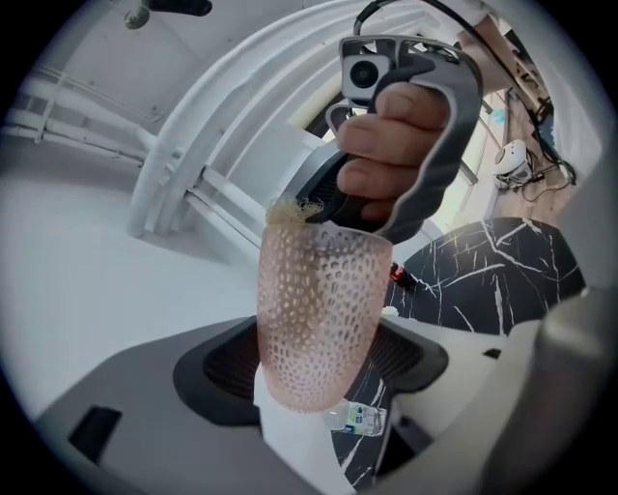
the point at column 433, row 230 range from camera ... 852 mm.
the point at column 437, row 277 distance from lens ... 370 mm.
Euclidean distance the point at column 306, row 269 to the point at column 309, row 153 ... 1042 mm.
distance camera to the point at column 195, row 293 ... 614 mm.
